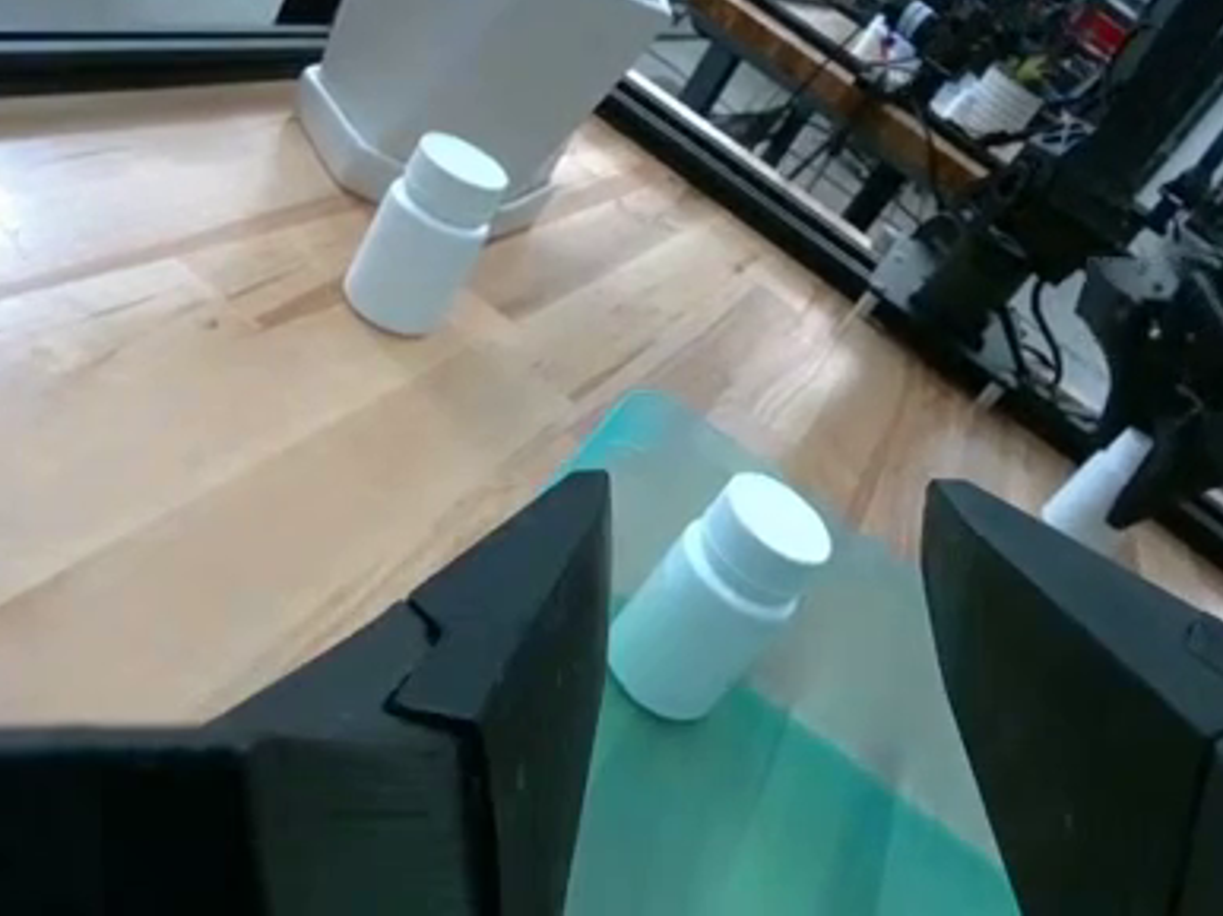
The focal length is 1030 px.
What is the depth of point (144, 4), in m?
2.711
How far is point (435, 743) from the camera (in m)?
0.057
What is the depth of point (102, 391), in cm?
30.4
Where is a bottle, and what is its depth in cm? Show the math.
Pixel: (432, 223)
Opposite edges: (381, 327), (471, 146)
Apparent size = √((471 − 381)² + (327 − 146)²) = 202 px
Physical size ≈ 7.9 cm
Depth = focal length × physical size / apparent size = 1030 × 7.9 / 202 = 40.3 cm
